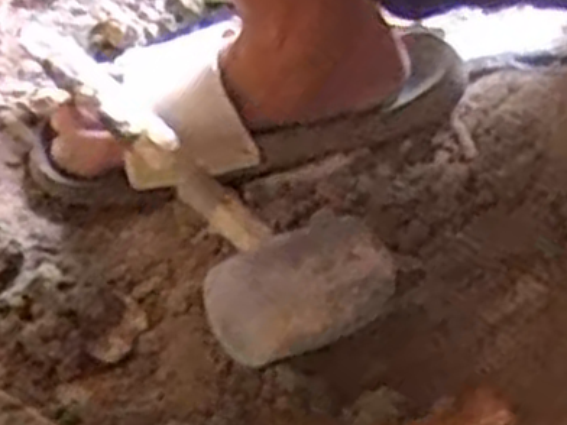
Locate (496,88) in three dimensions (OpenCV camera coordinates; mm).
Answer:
(135, -78, 708)

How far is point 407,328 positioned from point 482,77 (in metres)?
0.199

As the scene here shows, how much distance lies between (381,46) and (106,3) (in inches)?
8.89

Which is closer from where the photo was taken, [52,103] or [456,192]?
[456,192]

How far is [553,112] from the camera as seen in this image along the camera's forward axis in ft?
2.256

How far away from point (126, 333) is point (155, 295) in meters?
0.033

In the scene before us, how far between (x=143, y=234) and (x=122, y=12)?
203 millimetres

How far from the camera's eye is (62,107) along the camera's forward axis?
701 millimetres

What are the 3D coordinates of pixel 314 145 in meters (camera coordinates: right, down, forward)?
(0.019, -0.042, 0.688)

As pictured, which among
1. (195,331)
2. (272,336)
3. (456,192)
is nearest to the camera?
(272,336)

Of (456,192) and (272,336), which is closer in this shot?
(272,336)

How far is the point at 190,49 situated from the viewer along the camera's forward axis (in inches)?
27.72

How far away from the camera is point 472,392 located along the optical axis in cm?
55.1

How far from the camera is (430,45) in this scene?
2.296 feet

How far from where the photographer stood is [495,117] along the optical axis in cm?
69.5

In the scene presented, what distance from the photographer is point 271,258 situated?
0.549 m

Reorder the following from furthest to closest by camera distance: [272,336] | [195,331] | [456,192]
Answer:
1. [456,192]
2. [195,331]
3. [272,336]

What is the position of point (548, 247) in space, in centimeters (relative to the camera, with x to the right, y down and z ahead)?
(14.7, 2.0, 61.8)

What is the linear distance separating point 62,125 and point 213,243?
13.5cm

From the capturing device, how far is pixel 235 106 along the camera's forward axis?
26.14 inches

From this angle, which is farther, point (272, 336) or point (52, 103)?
point (52, 103)

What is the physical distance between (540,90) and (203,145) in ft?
0.709

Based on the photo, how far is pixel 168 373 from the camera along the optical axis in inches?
22.89
